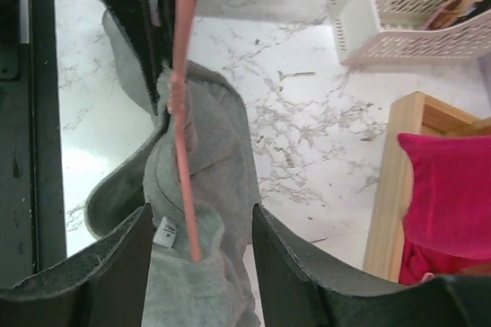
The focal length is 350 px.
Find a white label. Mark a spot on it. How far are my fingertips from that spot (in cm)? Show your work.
Where the fingertips would meet: pixel (202, 217), depth ≈ 14.9 cm
White label: pixel (165, 236), depth ≈ 22.3 cm
Forward = object depth − fingertip depth = 22.3 − 14.9 = 7.4 cm
Right of the fingertips ≈ -2.4 cm
Down from the fingertips ≈ 2.3 cm
Distance = √(forward² + right² + down²) = √(7.4² + (-2.4)² + 2.3²) = 8.1 cm
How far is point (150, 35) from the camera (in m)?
0.15
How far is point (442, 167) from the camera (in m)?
0.27
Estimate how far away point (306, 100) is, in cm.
51.9
